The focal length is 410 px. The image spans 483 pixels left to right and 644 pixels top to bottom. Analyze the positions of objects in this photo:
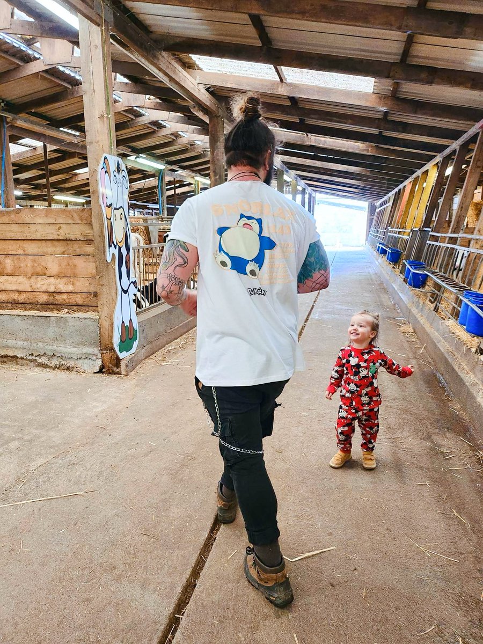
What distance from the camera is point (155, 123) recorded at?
1016 centimetres

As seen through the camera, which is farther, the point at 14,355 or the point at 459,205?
the point at 459,205

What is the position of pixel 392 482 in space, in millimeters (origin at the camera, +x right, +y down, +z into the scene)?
(968, 1030, 2602)

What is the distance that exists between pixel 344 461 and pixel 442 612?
1.11 m

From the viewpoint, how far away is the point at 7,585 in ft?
5.99

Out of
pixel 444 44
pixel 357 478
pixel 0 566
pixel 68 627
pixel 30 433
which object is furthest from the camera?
pixel 444 44

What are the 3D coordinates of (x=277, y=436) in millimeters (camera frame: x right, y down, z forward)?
(282, 889, 3166)

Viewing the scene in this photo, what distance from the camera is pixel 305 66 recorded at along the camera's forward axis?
5062 mm

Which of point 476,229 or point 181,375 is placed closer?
point 181,375

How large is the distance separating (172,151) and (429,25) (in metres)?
11.5

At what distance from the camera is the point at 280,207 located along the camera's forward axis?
5.58 feet

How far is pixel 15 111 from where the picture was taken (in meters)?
7.66

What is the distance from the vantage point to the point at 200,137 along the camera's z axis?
12.0 metres

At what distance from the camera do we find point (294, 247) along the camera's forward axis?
176 cm

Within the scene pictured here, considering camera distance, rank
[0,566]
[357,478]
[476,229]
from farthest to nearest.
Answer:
[476,229] → [357,478] → [0,566]

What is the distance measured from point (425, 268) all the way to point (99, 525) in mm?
7171

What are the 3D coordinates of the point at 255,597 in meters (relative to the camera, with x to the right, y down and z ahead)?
(0.06, 1.20, 1.77)

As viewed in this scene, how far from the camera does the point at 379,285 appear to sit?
36.7ft

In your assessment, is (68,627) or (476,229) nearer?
(68,627)

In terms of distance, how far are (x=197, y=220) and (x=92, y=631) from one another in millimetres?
1679

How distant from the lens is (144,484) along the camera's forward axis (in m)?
2.53

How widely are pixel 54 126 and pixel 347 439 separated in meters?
9.68

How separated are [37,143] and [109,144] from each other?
8.83m
